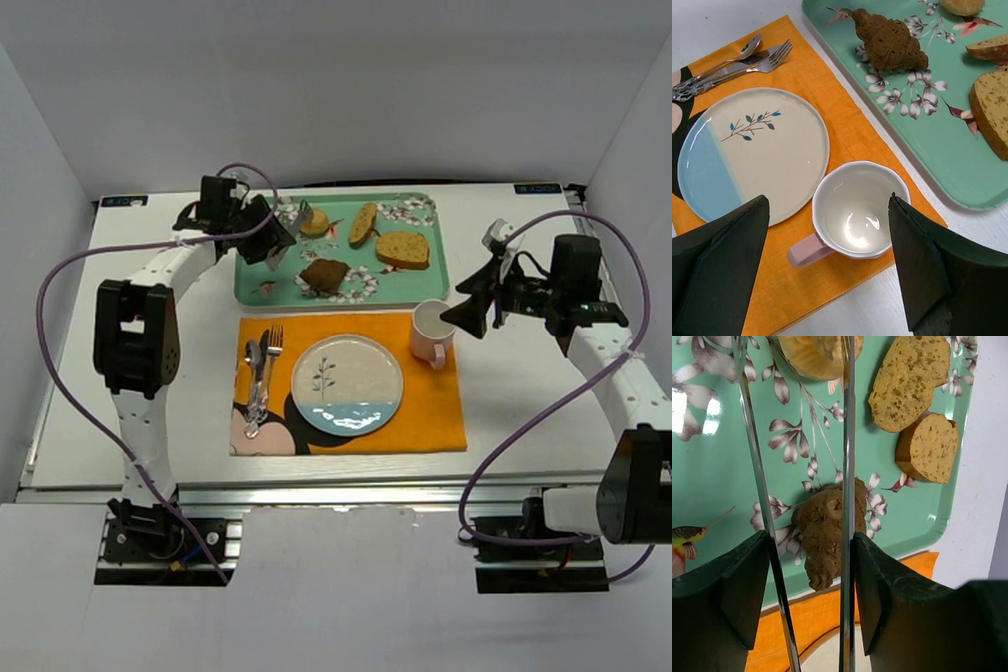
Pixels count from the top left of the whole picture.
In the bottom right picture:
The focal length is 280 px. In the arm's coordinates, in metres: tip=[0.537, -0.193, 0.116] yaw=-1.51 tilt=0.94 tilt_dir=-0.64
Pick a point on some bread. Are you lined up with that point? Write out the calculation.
Bread: at (811, 351)
Where the gripper would land if lowered vertically: (738, 509)
Error right in the picture ≈ 0.043 m
Error up in the picture ≈ 0.114 m
Picture right, in the arm's axes = (cos(yaw), sin(yaw)) = (cos(-1.51), sin(-1.51)) = (0.061, -0.998)
Picture up, in the arm's axes = (-sin(yaw), cos(yaw)) = (0.998, 0.061)
Move = error right · picture right + error up · picture up = 0.043 · (0.061, -0.998) + 0.114 · (0.998, 0.061) = (0.116, -0.036) m
Goal = tip + move = (0.537, -0.193) + (0.116, -0.036) = (0.653, -0.229) m
Length of the move = √(0.116² + (-0.036)²) = 0.121 m
Lined up (within 0.02 m)? 0.121 ≥ 0.02, so no
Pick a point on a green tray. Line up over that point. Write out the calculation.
Green tray: at (672, 483)
Where the gripper would land if lowered vertically: (738, 509)
Error right in the picture ≈ -0.045 m
Error up in the picture ≈ 0.025 m
Picture right, in the arm's axes = (cos(yaw), sin(yaw)) = (cos(-1.51), sin(-1.51)) = (0.061, -0.998)
Picture up, in the arm's axes = (-sin(yaw), cos(yaw)) = (0.998, 0.061)
Move = error right · picture right + error up · picture up = -0.045 · (0.061, -0.998) + 0.025 · (0.998, 0.061) = (0.022, 0.046) m
Goal = tip + move = (0.537, -0.193) + (0.022, 0.046) = (0.559, -0.147) m
Length of the move = √(0.022² + 0.046²) = 0.051 m
Lined up already (within 0.02 m)? 0.051 ≥ 0.02, so no
